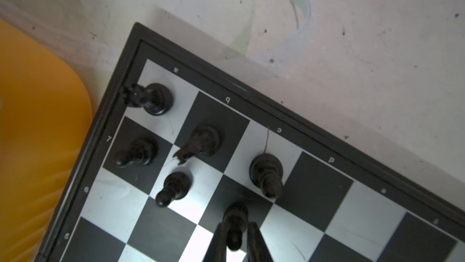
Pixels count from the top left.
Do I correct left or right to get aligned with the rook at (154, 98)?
Left
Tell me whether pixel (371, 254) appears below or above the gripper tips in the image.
Below
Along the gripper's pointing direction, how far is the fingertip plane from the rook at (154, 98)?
Roughly 3.4 centimeters
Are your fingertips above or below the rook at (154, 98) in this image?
Below
